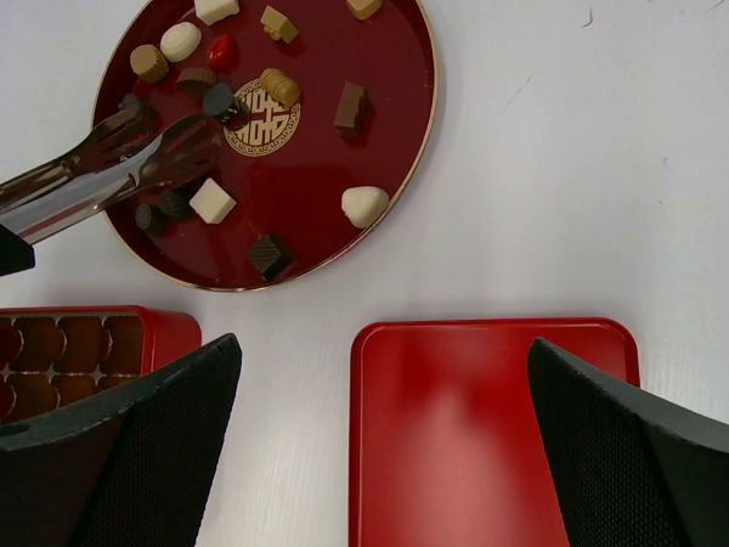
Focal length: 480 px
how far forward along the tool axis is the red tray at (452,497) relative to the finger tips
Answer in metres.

0.014 m.

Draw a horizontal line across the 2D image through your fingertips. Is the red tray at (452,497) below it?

Yes.

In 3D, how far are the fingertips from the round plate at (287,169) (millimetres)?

265 mm.

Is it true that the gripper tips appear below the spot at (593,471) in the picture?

No.

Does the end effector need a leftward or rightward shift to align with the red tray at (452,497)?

Right.

